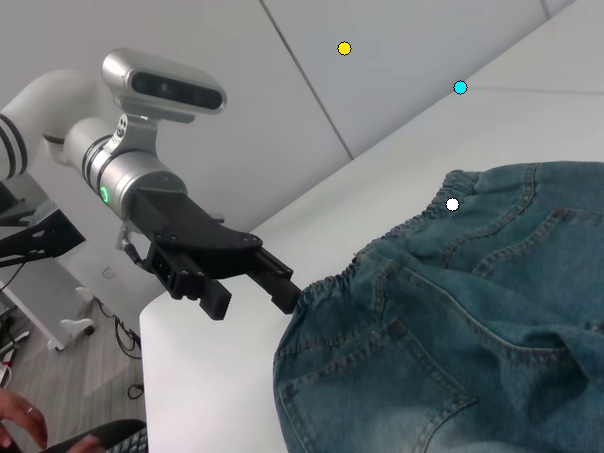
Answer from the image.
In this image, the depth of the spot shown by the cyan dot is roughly 0.896 metres.
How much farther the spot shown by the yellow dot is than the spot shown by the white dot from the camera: 0.262 metres.
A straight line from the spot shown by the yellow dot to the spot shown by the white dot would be 0.361 metres long.
